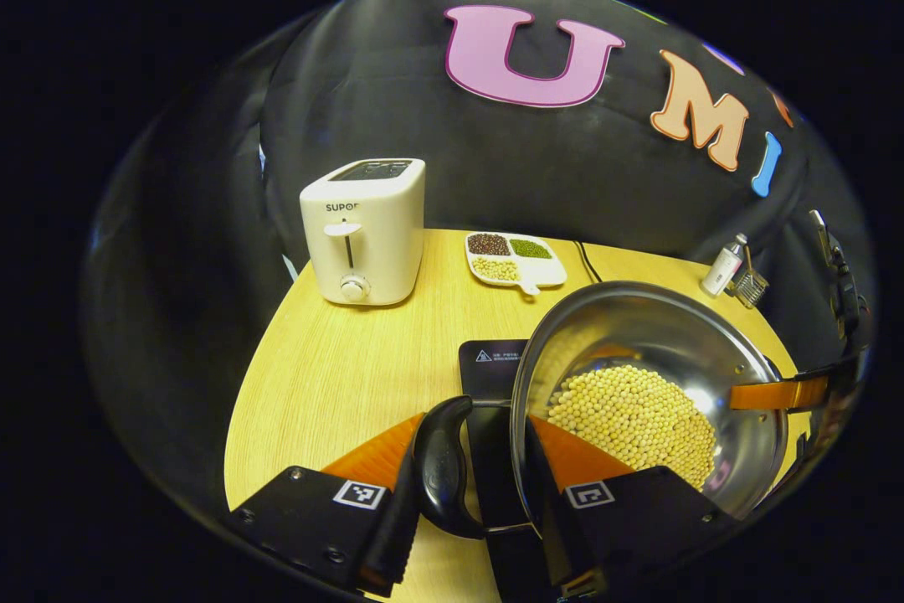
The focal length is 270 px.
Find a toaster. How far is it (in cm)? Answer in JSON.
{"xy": [366, 230], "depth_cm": 23.3}
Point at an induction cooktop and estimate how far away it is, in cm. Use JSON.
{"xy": [493, 368], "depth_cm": 21.5}
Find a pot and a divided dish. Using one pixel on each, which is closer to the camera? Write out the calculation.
Pot: pixel (652, 336), depth ≈ 20.8 cm
Divided dish: pixel (513, 259), depth ≈ 41.6 cm
Depths: 20.8 < 41.6
Answer: pot
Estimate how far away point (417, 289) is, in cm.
35.0
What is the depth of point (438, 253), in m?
0.427
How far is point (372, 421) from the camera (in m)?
0.202
